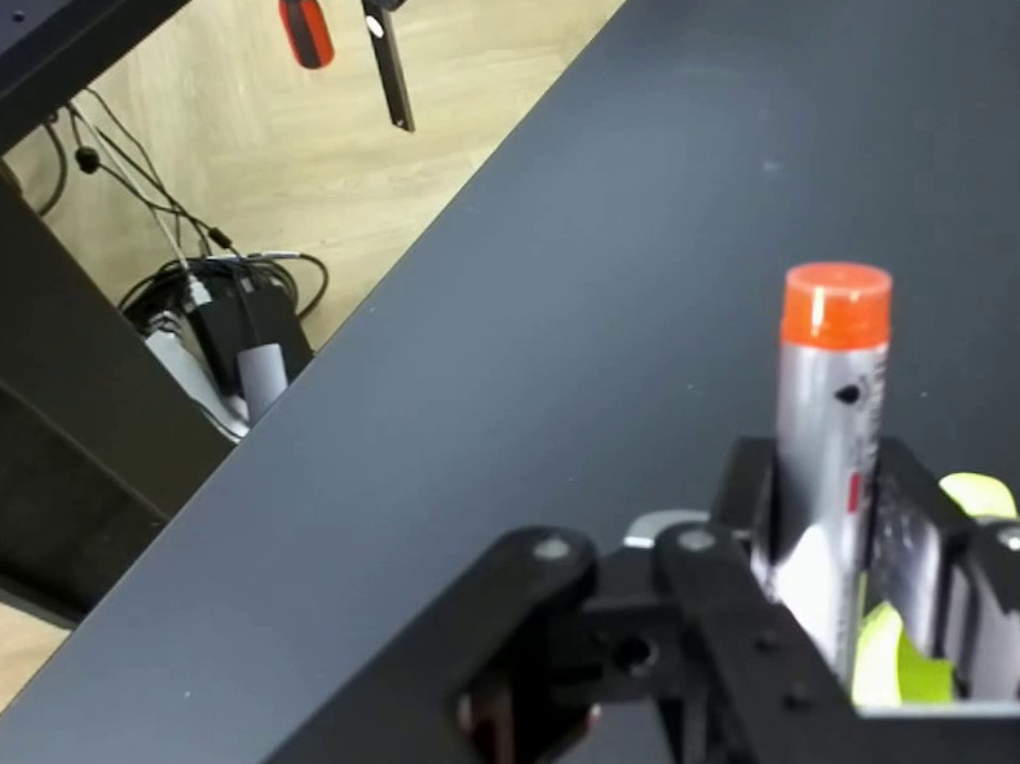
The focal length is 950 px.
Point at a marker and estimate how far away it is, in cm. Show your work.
Location: (837, 294)
Edge pixels: (775, 465), (872, 475)
Apparent size = √((872 - 775)² + (475 - 465)²) = 98 px
Actual size ≈ 1.6 cm
Depth = focal length × actual size / apparent size = 950 × 1.6 / 98 = 15.5 cm
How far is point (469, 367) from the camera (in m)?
0.416
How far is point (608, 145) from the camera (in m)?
0.474
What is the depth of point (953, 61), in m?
0.515
